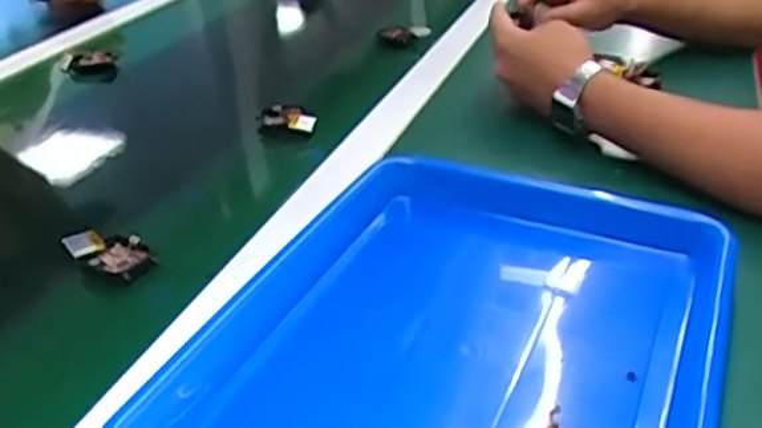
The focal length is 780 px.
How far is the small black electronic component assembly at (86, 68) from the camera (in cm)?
86.1
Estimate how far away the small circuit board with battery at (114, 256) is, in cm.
51.7
